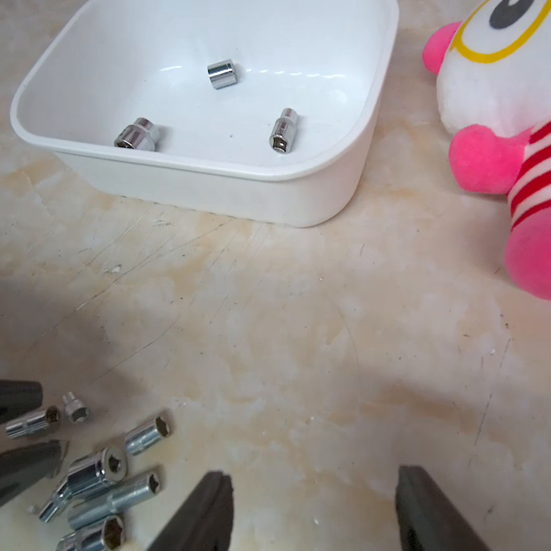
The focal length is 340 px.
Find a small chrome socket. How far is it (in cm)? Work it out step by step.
Position in the image: (284, 128)
Edge pixels: (278, 151), (291, 109)
Size in pixels = sqrt((291 - 278)^2 + (151 - 109)^2) = 44 px
Actual size ≈ 3.3 cm
Distance from the camera = focal length * actual size / size in pixels = 340 * 3.3 / 44 = 25.5 cm
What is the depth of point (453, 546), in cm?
6.6
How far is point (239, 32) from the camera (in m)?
0.279
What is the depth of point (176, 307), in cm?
23.1
